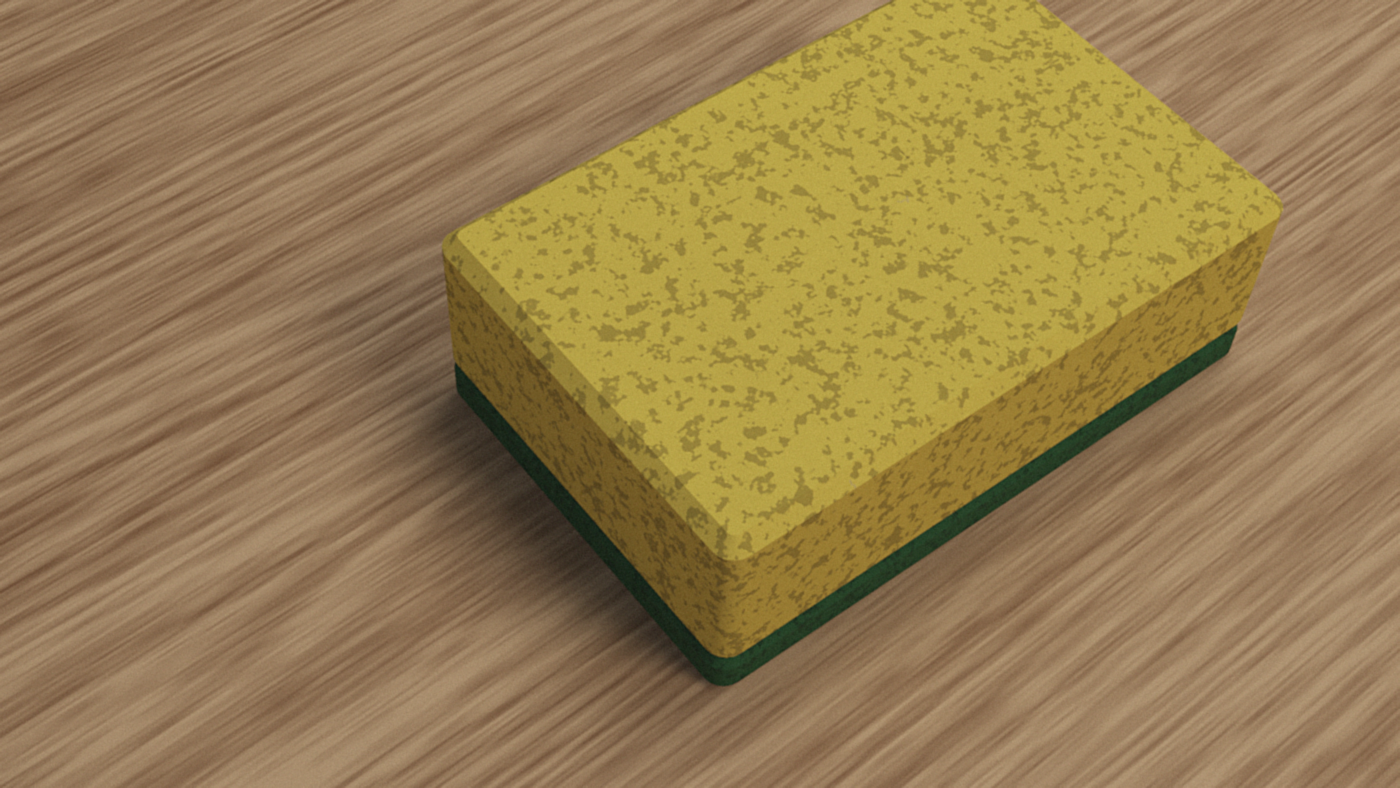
The spot at (607, 145) lies at a distance from the sponge at (848, 310) of about 7.1 cm.
The z-distance from the camera to the sponge at (848, 310) is 24.7 cm.
In camera coordinates, the spot at (448, 603) has a depth of 25.7 cm.
The scene depth at the spot at (435, 471) is 26.9 cm.
The spot at (605, 134) is at a depth of 30.7 cm.
The spot at (448, 603) and the spot at (605, 134) are 8.3 cm apart.
